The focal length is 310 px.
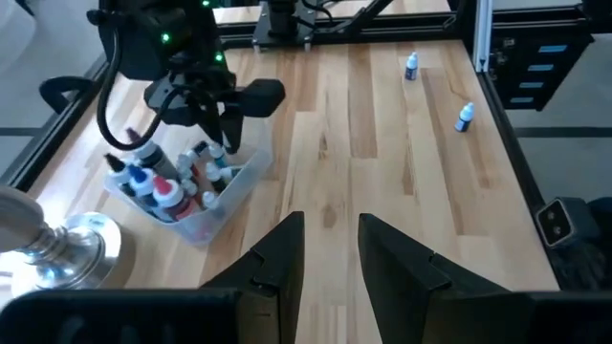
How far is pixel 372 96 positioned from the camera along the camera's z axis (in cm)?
55.2

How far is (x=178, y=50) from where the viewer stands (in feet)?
0.995

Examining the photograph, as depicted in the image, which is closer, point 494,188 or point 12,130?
point 494,188

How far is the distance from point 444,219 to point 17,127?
8.420 ft

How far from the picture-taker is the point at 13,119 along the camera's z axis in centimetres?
198.8

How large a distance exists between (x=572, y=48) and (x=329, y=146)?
0.551 metres

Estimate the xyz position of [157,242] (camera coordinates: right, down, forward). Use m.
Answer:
(-0.203, 0.090, 0.415)

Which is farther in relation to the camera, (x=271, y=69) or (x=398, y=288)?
(x=271, y=69)

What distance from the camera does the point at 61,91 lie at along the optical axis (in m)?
0.604

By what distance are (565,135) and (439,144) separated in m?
1.551

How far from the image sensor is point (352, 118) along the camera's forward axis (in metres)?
0.523

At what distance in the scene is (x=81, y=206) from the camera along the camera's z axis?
18.14 inches

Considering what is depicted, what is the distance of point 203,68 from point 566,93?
2131 mm

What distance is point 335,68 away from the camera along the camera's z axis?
24.08 inches

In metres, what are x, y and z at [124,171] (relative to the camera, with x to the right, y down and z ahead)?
(-0.214, -0.004, 0.358)

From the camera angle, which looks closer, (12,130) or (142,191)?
(142,191)

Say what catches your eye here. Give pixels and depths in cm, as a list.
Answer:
- tub [225, 195]: 39.8 cm

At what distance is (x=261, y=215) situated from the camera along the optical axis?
42.6 centimetres
